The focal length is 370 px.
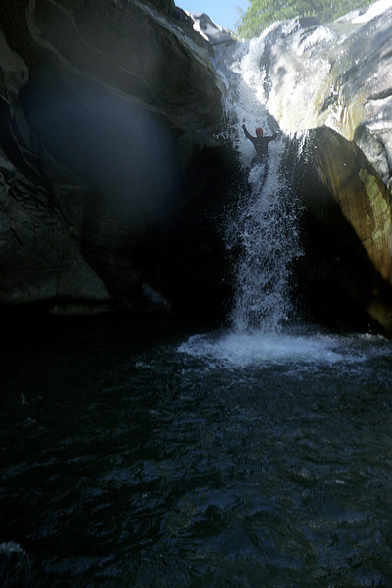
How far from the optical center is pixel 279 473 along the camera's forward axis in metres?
3.79

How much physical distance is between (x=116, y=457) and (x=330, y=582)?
2.39 meters

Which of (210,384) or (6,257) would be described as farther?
(6,257)

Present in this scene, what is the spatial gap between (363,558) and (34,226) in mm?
8957

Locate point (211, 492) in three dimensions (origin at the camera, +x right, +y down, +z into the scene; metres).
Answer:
(0.14, 1.89, 3.55)

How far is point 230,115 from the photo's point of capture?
1342cm

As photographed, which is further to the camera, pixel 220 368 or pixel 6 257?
pixel 6 257

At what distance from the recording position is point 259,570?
2.71 meters

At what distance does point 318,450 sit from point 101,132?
31.4 ft

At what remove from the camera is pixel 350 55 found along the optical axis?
10422mm

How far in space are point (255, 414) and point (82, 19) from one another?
9.08 m

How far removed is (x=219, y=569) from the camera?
8.91ft

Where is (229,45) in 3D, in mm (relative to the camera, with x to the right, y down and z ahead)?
(1770, -13006, 19500)

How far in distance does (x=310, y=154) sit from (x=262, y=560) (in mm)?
9865

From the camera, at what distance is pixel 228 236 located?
36.6 ft

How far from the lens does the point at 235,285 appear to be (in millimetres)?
10828

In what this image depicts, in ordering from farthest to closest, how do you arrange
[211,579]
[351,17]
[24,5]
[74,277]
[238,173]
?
[351,17] → [238,173] → [74,277] → [24,5] → [211,579]

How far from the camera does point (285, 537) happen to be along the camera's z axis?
9.81ft

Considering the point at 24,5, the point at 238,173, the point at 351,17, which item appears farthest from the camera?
the point at 351,17

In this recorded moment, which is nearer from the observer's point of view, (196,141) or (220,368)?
(220,368)

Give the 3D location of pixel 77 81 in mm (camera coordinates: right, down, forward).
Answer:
(-2905, -5220, 9164)

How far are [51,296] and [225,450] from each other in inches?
270

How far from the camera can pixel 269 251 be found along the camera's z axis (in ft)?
34.6
